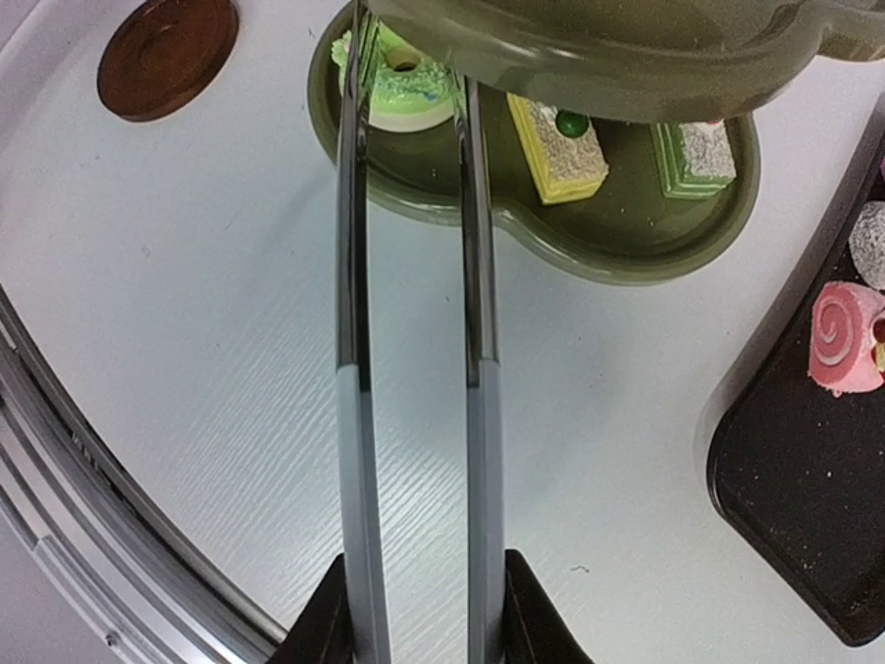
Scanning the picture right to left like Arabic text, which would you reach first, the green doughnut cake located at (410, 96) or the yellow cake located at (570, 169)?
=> the yellow cake
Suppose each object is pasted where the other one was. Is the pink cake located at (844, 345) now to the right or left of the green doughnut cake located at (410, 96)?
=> left
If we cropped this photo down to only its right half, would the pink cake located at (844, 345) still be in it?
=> yes
